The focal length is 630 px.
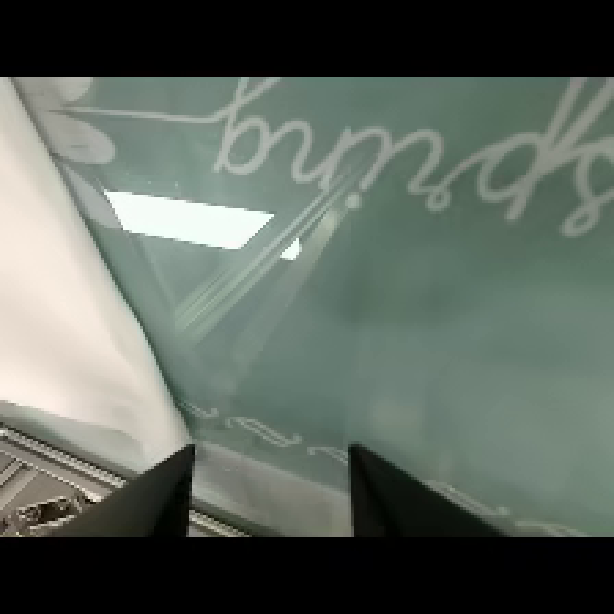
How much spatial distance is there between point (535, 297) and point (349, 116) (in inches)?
2.53

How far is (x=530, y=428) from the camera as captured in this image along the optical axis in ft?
0.612

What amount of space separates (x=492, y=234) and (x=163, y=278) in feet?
0.394

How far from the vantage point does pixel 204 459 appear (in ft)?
1.018

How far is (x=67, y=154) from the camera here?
0.692ft

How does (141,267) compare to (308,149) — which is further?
(141,267)

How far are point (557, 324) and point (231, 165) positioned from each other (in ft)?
0.319

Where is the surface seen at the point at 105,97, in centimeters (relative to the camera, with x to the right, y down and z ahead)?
(-4.7, -7.2, 18.5)

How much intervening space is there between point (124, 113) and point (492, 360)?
0.128m

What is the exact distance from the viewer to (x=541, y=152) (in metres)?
0.133

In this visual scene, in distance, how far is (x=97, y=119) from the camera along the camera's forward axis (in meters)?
0.193

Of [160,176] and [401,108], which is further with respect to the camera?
[160,176]

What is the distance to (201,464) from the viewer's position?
0.315m

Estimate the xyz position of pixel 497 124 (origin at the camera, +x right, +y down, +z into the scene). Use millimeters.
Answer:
(49, -46, 134)

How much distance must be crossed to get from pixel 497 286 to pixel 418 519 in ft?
0.206

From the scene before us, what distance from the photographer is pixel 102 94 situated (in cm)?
18.4

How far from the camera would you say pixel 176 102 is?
17.3 centimetres

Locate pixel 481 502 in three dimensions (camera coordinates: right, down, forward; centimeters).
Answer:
(7.5, 5.7, 22.1)

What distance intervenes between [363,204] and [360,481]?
0.077 metres

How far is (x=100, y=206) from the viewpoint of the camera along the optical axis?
0.220 metres
